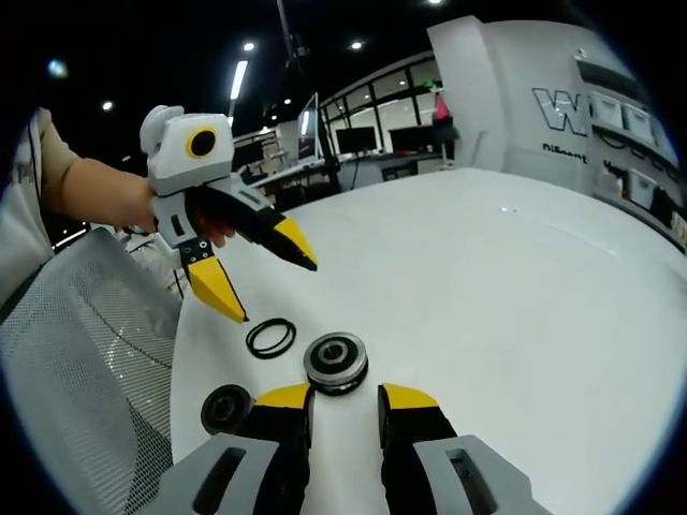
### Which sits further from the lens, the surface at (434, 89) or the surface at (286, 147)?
That's the surface at (286, 147).

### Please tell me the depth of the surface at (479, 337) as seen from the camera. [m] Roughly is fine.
I'd say 0.15 m.

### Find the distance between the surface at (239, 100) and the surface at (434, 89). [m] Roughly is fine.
roughly 3.15 m

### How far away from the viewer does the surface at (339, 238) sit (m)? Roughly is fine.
Maybe 0.35 m.

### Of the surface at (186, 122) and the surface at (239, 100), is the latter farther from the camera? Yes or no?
yes

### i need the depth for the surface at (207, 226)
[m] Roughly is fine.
0.19 m.

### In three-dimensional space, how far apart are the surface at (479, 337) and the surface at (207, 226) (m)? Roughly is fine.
Straight line: 0.26 m.

